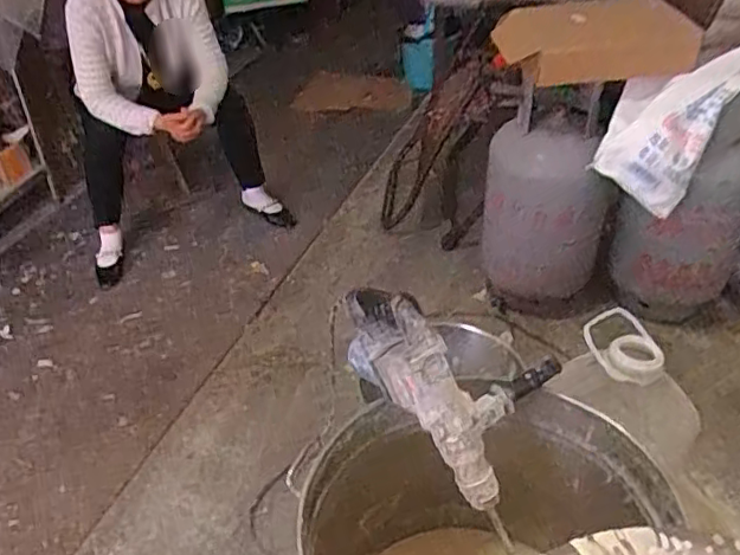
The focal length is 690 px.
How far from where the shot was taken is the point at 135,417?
1.815 meters

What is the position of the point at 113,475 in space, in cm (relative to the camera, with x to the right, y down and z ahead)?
(-63.3, 48.8, 165.8)

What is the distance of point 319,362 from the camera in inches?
75.37

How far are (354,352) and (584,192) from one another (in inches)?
39.97

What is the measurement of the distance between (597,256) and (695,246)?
0.799ft

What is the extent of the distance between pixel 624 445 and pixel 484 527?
415 mm

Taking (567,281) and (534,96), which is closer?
(534,96)

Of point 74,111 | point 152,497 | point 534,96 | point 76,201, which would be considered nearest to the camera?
point 152,497

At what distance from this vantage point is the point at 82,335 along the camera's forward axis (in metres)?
2.046

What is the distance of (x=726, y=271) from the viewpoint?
2.020m

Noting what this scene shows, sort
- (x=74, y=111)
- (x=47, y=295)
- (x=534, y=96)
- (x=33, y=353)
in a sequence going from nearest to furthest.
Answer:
1. (x=534, y=96)
2. (x=33, y=353)
3. (x=47, y=295)
4. (x=74, y=111)

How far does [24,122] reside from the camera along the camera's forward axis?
238.1 cm

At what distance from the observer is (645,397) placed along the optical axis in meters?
1.281

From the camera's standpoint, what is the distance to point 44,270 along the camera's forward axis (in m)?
2.329

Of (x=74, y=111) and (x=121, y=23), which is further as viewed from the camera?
(x=74, y=111)

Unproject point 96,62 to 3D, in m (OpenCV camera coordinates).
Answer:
(-0.808, -0.636, 2.004)

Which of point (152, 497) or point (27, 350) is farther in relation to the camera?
point (27, 350)

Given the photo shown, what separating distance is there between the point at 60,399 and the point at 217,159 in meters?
1.210

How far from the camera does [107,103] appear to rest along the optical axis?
2062mm

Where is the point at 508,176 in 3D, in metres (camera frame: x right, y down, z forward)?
(0.390, -0.284, 1.998)

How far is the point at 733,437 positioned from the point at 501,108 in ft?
3.677

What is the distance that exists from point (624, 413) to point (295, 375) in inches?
35.25

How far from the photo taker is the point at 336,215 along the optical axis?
108.53 inches
